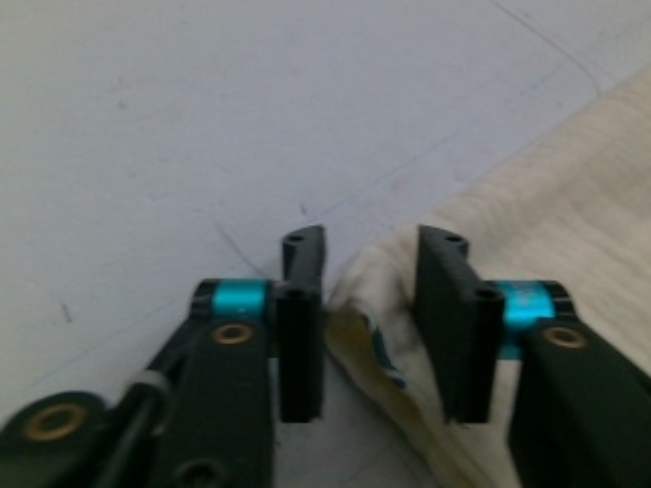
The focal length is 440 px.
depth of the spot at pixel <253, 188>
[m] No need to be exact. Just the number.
0.13

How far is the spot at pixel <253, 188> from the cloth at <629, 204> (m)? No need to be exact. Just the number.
0.11

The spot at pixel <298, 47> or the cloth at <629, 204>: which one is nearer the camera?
cloth at <629, 204>

